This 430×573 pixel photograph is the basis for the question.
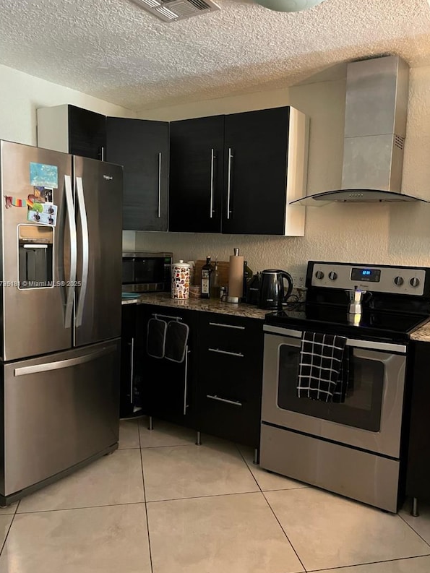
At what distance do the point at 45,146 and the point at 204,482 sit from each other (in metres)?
2.30

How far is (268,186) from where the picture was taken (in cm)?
288

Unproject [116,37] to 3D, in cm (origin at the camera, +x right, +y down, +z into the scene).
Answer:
(-49, -124, 233)

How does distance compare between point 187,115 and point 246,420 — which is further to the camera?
point 187,115

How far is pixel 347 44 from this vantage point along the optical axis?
7.71 ft

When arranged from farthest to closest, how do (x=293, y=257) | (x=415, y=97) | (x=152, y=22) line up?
(x=293, y=257), (x=415, y=97), (x=152, y=22)

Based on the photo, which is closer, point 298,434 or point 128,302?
point 298,434

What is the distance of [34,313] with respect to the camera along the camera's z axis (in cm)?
224

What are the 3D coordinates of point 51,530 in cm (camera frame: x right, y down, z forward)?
(-72, 108, 207)

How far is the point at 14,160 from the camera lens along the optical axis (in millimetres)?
2100

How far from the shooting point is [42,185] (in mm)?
2217

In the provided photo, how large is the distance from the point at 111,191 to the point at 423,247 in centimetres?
180

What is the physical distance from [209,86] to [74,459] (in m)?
2.43

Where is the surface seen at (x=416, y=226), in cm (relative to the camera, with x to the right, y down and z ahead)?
(117, -35, 270)

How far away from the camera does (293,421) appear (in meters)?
2.49

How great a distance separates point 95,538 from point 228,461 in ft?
3.05

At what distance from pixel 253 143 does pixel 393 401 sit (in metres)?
1.71

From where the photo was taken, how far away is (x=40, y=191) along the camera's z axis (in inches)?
87.0

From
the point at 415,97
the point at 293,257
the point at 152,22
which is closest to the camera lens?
the point at 152,22

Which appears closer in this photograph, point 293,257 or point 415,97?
point 415,97

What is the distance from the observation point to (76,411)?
2.50 metres

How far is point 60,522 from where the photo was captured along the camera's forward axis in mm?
2139

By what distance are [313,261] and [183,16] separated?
160 cm
